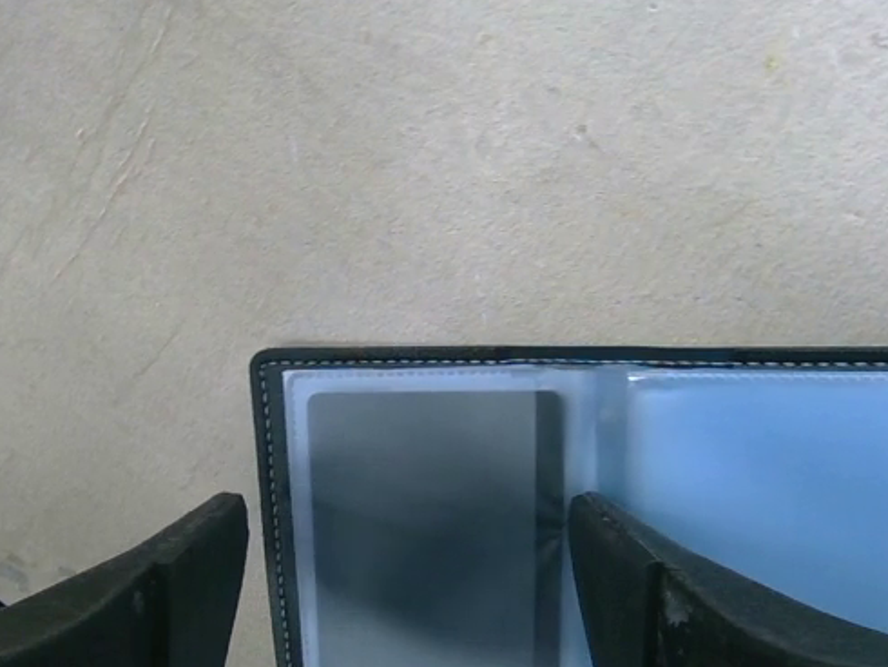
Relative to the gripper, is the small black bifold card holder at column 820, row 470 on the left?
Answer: No.
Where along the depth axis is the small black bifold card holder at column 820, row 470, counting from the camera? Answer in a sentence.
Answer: The camera sees the small black bifold card holder at column 820, row 470 at a depth of 131 mm.
